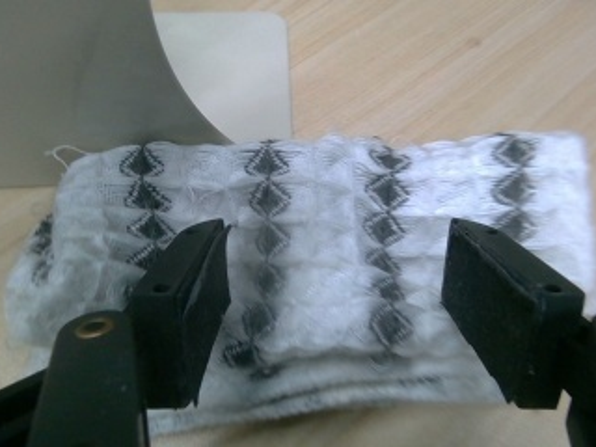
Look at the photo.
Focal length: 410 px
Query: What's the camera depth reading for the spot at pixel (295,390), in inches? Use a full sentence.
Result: The photo places the spot at pixel (295,390) at a depth of 4.4 inches.
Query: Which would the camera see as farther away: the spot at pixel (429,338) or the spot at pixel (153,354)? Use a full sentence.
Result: For the spot at pixel (429,338) versus the spot at pixel (153,354), the deeper object is the spot at pixel (429,338).
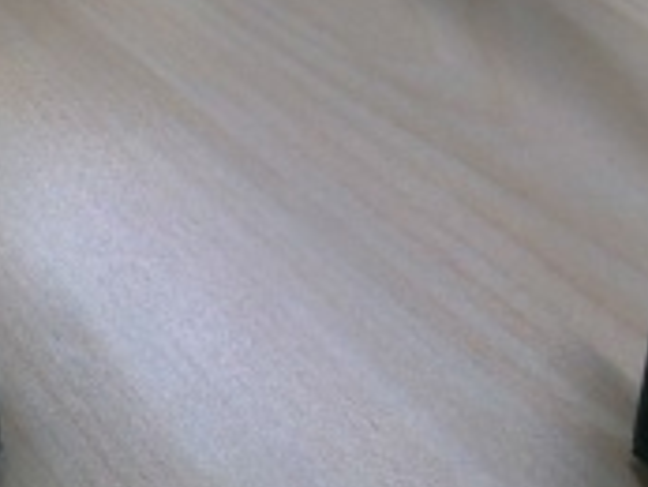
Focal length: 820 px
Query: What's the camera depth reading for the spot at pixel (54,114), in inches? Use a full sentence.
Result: The photo places the spot at pixel (54,114) at a depth of 4.9 inches.
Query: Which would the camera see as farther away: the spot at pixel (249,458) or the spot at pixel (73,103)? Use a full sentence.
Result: For the spot at pixel (249,458) versus the spot at pixel (73,103), the deeper object is the spot at pixel (73,103).
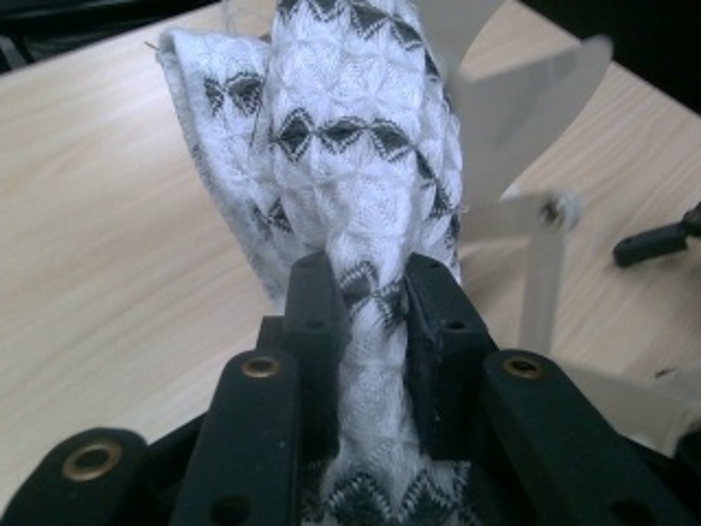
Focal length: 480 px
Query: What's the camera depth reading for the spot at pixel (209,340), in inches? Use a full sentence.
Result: The photo places the spot at pixel (209,340) at a depth of 10.2 inches.
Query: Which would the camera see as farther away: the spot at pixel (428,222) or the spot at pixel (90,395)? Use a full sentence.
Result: For the spot at pixel (428,222) versus the spot at pixel (90,395), the deeper object is the spot at pixel (90,395).
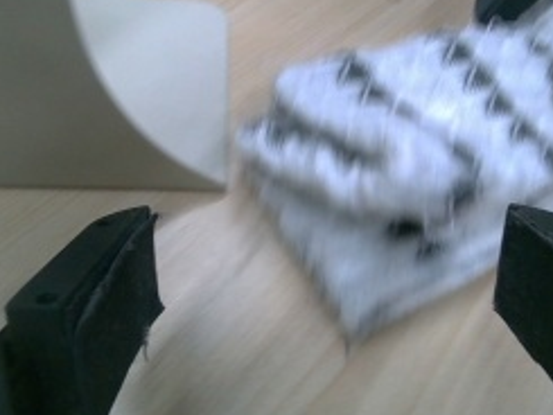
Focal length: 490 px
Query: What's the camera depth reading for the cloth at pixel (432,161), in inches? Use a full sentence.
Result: The photo places the cloth at pixel (432,161) at a depth of 4.7 inches.
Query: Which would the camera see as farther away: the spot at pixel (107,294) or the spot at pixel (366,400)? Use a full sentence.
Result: For the spot at pixel (107,294) versus the spot at pixel (366,400), the deeper object is the spot at pixel (366,400).
